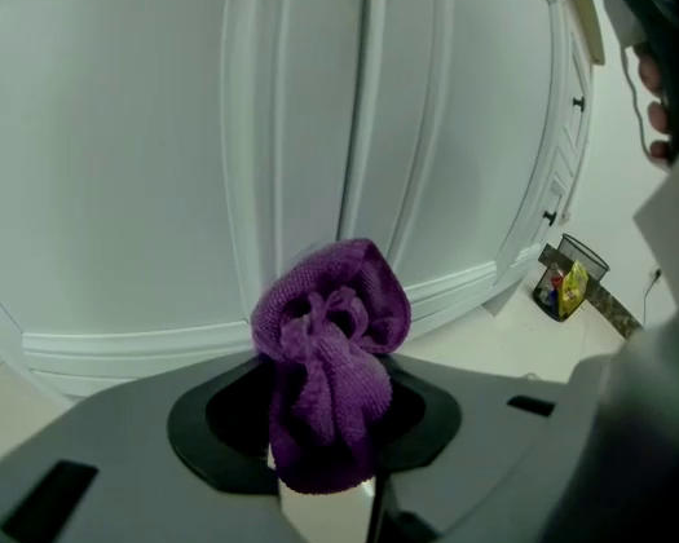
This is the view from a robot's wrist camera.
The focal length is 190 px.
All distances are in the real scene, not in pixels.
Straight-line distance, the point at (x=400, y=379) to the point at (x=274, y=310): 61 millimetres.
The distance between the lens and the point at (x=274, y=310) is 87 millimetres.
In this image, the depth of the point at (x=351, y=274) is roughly 96 millimetres.
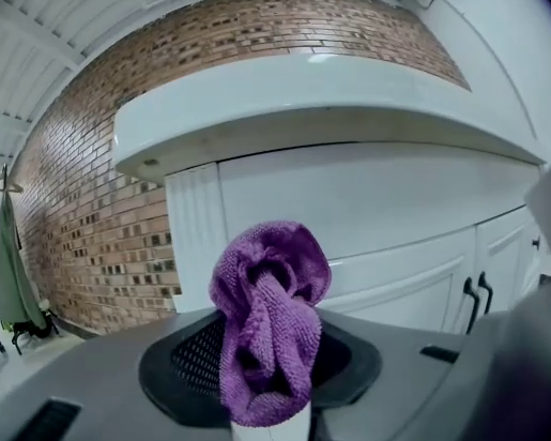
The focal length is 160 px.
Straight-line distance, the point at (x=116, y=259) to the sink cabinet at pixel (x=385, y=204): 1008 millimetres.
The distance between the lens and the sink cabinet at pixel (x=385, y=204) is 123 millimetres.
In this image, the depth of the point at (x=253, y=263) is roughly 87 millimetres.
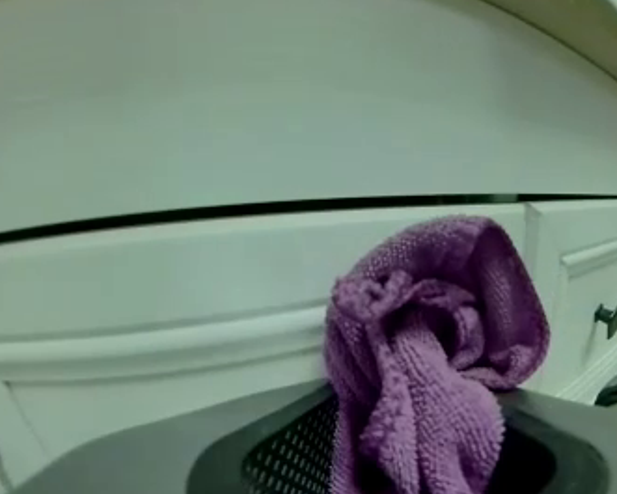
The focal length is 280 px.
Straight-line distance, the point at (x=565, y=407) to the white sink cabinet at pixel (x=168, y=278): 126 millimetres.
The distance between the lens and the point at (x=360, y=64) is 84 millimetres.
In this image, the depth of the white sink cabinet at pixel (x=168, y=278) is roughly 88 millimetres.
